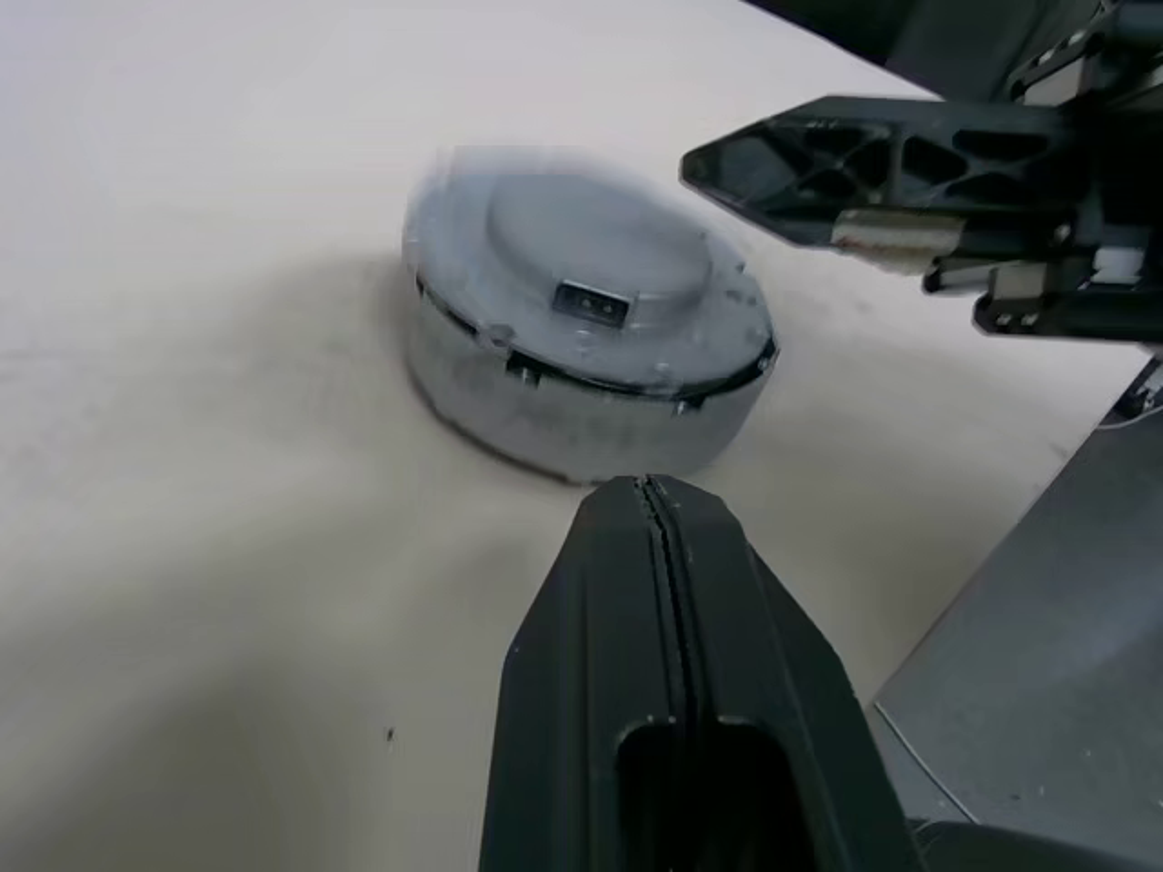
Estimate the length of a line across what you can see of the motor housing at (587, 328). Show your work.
Physical size ~ 8.8 cm
Opposite edges: (404, 243), (753, 406)
Apparent size = sqrt((753 - 404)**2 + (406 - 243)**2) = 385 px
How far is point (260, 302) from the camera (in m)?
0.18
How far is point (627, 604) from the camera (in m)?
0.07
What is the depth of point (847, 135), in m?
0.13
